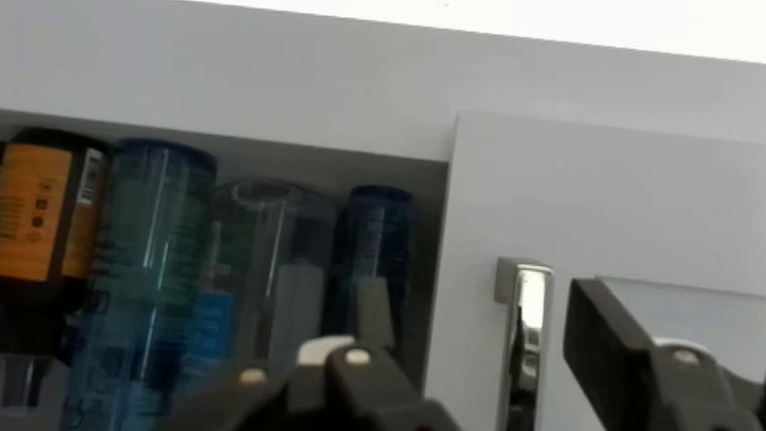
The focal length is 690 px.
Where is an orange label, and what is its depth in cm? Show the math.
Position in the image: (36, 166)
Edge pixels: (14, 278), (40, 146)
Size in pixels = √((40 - 14)² + (278 - 146)²) = 135 px
True size ≈ 5.7 cm
Distance from the camera = focal length · true size / size in pixels = 690 · 5.7 / 135 = 29.1 cm
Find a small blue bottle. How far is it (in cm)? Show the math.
Position in the image: (132, 333)
Edge pixels: (81, 319), (184, 340)
Size in pixels = √((184 - 81)² + (340 - 319)²) = 105 px
True size ≈ 4.5 cm
Distance from the camera = focal length · true size / size in pixels = 690 · 4.5 / 105 = 29.6 cm
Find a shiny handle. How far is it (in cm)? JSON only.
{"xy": [522, 274], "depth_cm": 22.2}
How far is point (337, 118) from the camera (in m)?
0.29
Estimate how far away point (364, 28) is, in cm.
29.0
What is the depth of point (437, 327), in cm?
25.0
